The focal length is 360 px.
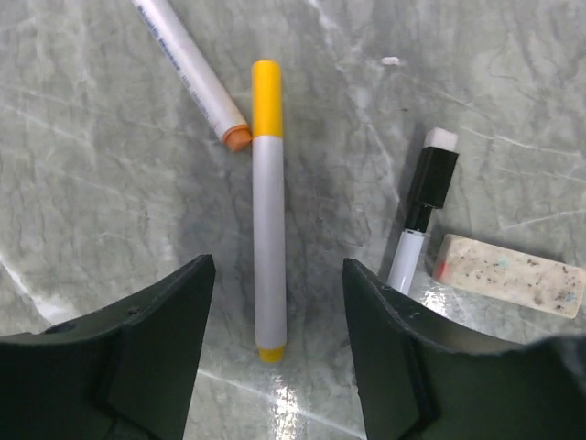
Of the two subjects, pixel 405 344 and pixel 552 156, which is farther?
pixel 552 156

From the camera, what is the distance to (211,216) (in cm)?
15.7

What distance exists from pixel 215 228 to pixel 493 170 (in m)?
0.121

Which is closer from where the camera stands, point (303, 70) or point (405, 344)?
point (405, 344)

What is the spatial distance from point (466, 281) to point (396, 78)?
3.47 inches

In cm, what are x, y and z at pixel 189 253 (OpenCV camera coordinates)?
(-4.5, 1.4, 15.8)

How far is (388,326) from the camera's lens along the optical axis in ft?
0.259

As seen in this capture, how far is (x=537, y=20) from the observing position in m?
0.146

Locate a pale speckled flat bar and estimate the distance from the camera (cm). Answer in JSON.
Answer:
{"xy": [508, 274], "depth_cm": 13.9}

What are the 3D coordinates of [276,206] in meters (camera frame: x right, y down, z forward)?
(-0.007, -0.007, 0.151)

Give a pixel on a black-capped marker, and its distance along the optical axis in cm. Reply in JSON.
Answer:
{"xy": [426, 211], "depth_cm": 14.2}

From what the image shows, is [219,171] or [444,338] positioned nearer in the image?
[444,338]

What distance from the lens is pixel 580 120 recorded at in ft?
0.480

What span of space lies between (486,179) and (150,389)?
144 mm

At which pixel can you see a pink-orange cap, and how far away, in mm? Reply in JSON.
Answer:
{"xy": [237, 138], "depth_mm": 147}

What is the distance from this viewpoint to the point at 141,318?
0.082 meters

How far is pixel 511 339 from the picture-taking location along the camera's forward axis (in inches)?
5.95

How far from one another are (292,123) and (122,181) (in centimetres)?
8.0

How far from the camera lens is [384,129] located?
0.151 meters

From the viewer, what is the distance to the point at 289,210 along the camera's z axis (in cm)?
15.5
